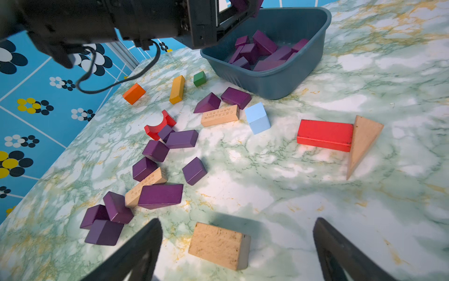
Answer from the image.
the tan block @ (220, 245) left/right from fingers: 1.4 cm to the left
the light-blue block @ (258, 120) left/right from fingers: 3.5 cm to the right
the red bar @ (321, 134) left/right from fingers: 11.0 cm to the right
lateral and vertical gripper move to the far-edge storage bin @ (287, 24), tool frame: 10.3 cm to the right, then 13.5 cm up
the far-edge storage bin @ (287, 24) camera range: 30.8 cm
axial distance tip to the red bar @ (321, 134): 11.8 cm
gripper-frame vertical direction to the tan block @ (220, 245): down
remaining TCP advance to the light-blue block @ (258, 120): 15.7 cm
